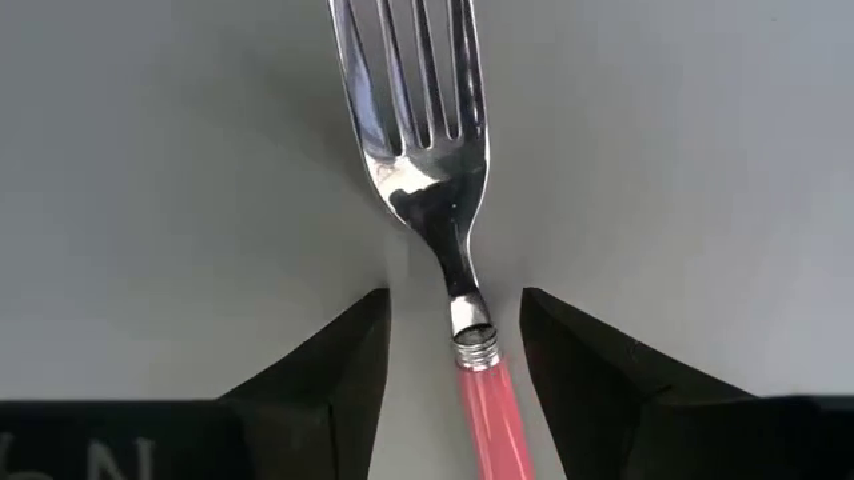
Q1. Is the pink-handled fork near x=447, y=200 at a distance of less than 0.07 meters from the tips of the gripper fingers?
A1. yes

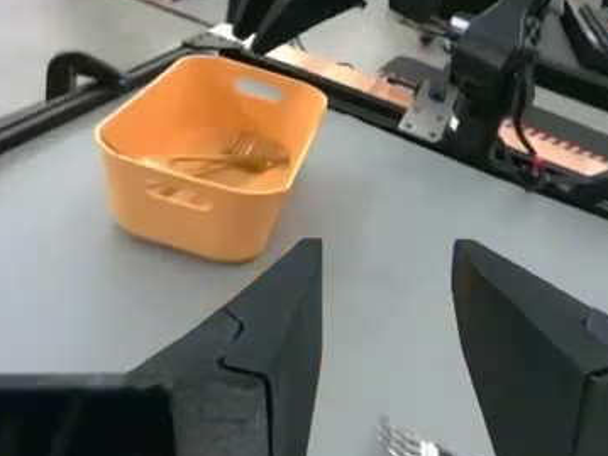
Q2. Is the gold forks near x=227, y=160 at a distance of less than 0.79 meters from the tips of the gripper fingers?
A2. yes

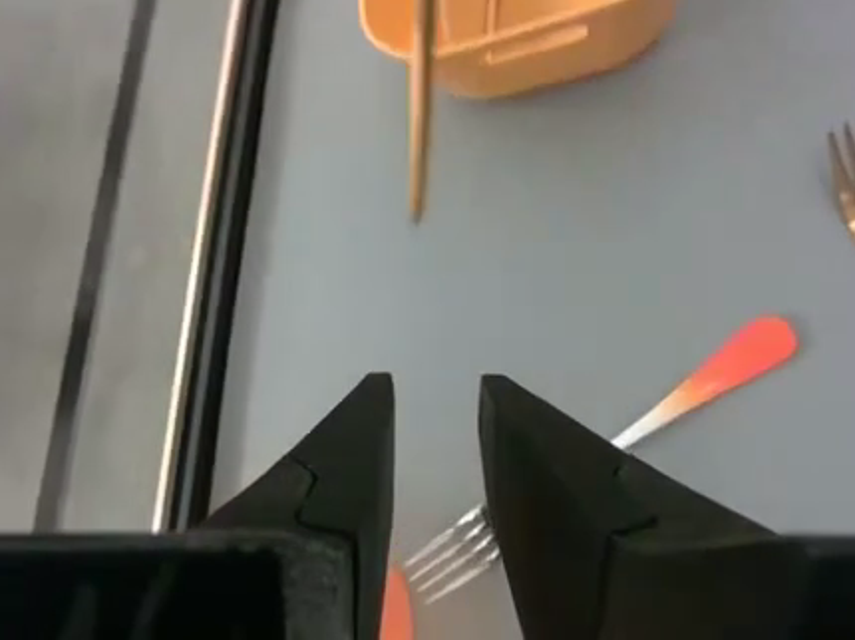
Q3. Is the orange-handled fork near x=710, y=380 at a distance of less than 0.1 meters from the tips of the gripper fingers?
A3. no

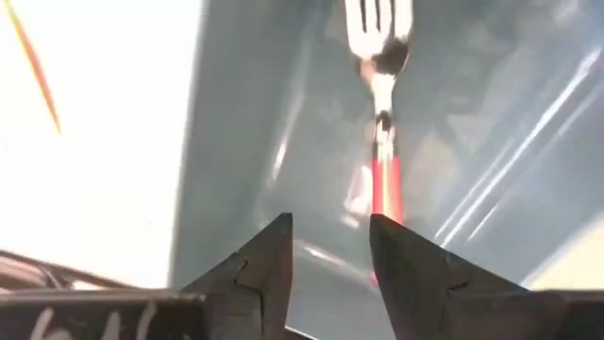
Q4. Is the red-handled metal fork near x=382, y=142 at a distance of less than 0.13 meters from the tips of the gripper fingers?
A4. yes

